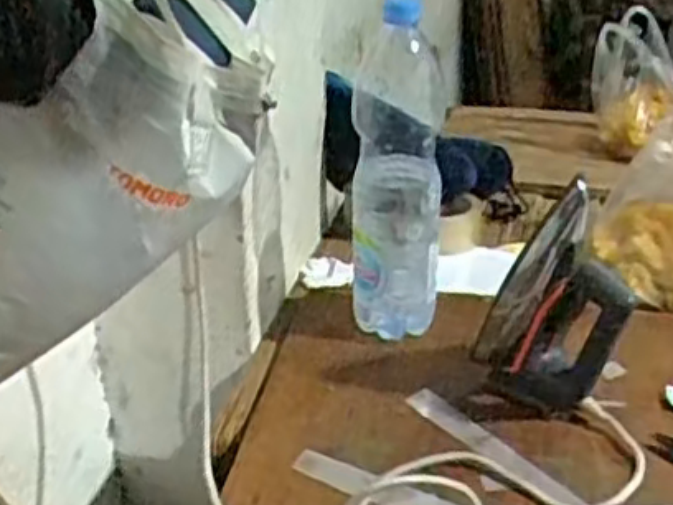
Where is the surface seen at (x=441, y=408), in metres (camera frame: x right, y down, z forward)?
(0.100, 0.148, 0.926)

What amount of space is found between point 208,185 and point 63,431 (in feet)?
1.679

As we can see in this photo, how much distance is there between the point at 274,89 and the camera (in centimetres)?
108.2

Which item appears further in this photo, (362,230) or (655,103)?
(655,103)

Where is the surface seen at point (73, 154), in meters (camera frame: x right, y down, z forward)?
(-0.144, -0.053, 0.551)

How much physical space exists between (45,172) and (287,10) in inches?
21.61

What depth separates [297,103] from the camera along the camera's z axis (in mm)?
1129

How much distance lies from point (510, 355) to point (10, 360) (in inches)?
19.27

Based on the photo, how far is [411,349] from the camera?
100.6 cm

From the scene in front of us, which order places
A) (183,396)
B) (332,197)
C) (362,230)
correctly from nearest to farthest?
(362,230) < (183,396) < (332,197)

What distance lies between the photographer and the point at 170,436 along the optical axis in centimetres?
112.2

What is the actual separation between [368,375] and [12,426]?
34.2cm

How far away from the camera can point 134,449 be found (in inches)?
44.30

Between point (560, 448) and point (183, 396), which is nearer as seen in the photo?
point (560, 448)

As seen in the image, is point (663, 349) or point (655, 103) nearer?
point (663, 349)

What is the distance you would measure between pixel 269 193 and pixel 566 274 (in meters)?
0.315

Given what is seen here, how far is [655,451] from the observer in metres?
0.867

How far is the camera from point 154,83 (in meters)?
0.535

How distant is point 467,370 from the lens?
964mm

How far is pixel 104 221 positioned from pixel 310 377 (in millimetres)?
446

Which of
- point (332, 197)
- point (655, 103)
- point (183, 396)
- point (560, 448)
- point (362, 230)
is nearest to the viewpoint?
point (560, 448)

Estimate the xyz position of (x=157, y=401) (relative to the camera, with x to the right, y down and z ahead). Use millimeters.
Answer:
(-199, 167, 1099)

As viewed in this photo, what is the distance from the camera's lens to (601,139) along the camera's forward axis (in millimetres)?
1552
